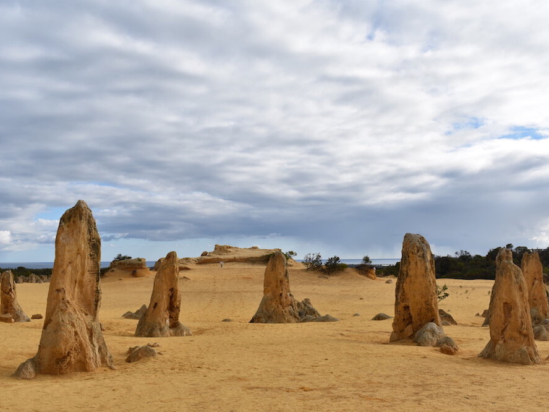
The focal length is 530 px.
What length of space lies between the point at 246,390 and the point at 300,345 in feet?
16.0

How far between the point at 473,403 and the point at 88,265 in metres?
7.32

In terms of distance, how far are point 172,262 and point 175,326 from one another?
75.8 inches

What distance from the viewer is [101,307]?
27.5m

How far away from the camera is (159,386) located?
8.83 metres

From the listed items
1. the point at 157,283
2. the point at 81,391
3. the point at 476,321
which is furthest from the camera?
the point at 476,321

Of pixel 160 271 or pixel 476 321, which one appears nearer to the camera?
pixel 160 271

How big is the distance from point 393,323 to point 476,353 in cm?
244

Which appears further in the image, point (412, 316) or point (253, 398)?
point (412, 316)

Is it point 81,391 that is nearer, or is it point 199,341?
point 81,391

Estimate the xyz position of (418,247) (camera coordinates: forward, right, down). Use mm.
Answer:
(14316, 3893, 1127)

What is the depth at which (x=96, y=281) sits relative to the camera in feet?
34.7

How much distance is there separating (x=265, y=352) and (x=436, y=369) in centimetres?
386

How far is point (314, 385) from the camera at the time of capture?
8.75 m

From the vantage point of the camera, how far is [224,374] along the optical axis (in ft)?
32.1

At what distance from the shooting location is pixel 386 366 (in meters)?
10.4

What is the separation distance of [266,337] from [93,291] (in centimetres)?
576

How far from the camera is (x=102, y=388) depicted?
870cm

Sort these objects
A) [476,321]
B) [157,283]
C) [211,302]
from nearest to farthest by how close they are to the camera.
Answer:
1. [157,283]
2. [476,321]
3. [211,302]

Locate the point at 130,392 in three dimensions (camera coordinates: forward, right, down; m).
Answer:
(8.38, -2.25, 2.91)

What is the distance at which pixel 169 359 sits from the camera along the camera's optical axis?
444 inches

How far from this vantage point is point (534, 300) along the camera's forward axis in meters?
17.3

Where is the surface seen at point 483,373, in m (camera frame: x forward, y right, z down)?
(9.76, 3.85, 3.08)
